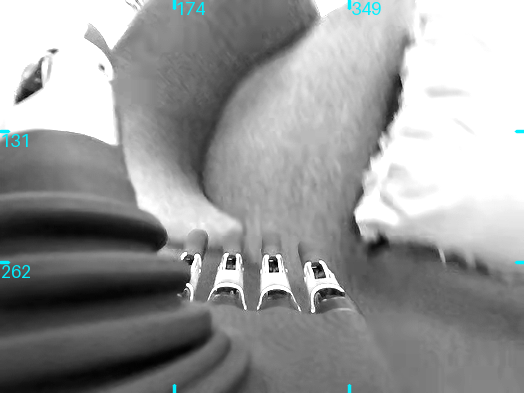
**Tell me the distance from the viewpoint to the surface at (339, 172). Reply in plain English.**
41.1 cm or so.

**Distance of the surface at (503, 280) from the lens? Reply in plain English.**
About 48.4 cm from the camera.

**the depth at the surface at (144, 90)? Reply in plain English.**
The camera is 80.7 cm from the surface at (144, 90).

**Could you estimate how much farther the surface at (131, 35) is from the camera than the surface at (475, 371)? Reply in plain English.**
29.3 cm behind.

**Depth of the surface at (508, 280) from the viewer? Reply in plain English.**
Roughly 47.8 cm.

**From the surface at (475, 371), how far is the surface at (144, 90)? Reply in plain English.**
102.4 cm

